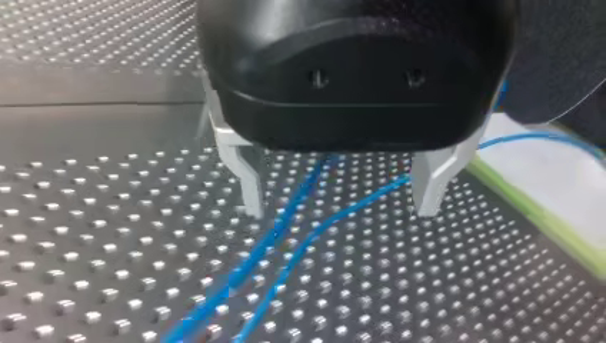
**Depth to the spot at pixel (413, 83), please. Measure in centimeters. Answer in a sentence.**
Judging by eye, the spot at pixel (413, 83) is 7.9 centimetres from the camera.

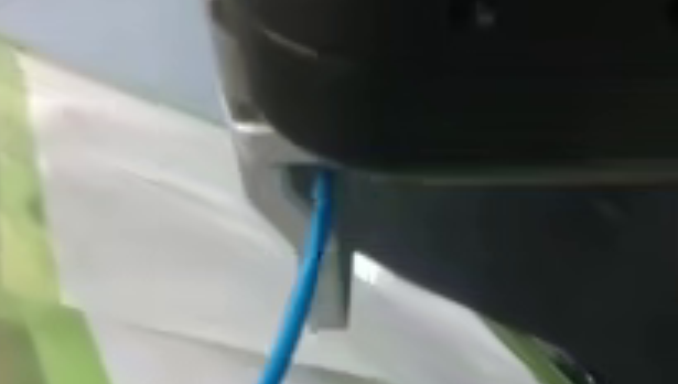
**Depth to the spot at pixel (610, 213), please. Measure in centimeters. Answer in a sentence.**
Judging by eye, the spot at pixel (610, 213) is 78.8 centimetres from the camera.

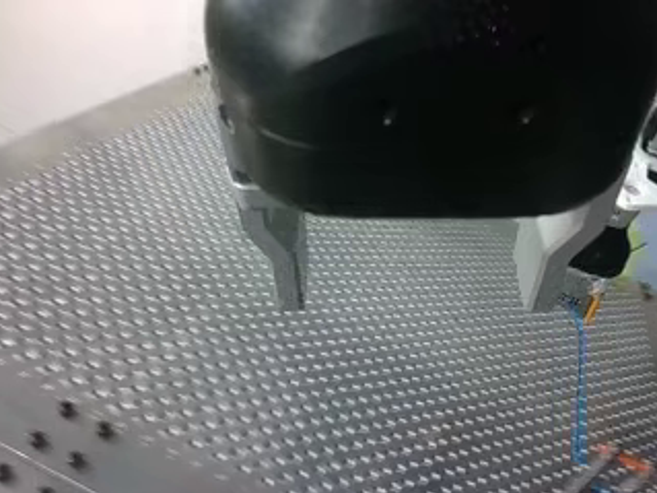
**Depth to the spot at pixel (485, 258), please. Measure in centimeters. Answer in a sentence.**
Judging by eye, the spot at pixel (485, 258) is 85.2 centimetres from the camera.

